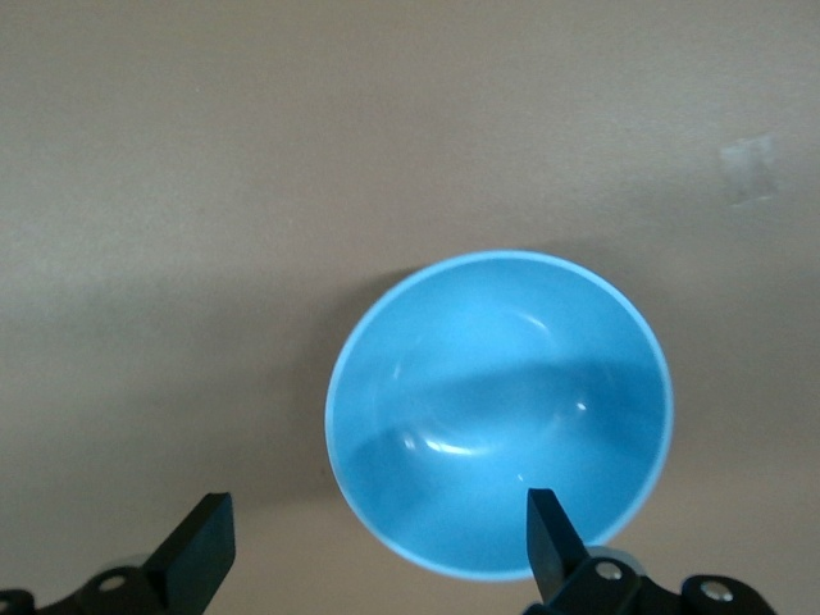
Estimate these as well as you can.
In this image, the depth of the bowl seen at [499, 410] is roughly 23.3 centimeters.
In image space, the end effector points at the bowl seen at [499, 410] after moving up.
The left-right offset of the bowl seen at [499, 410] with respect to the end effector is 5.0 centimeters right.
